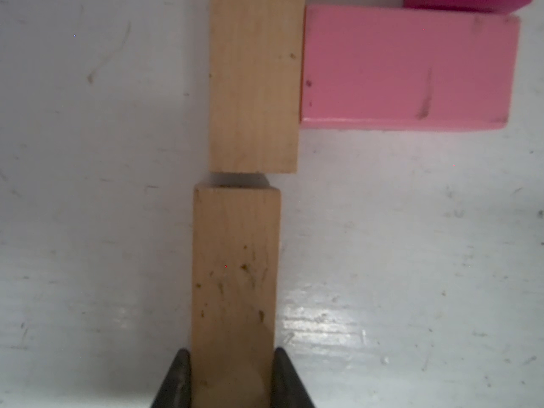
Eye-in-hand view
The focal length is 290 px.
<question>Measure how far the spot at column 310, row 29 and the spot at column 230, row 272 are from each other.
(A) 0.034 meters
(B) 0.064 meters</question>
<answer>(B) 0.064 meters</answer>
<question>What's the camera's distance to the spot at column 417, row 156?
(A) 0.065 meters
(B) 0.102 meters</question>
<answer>(B) 0.102 meters</answer>
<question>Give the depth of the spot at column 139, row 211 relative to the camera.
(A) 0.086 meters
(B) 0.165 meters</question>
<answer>(A) 0.086 meters</answer>
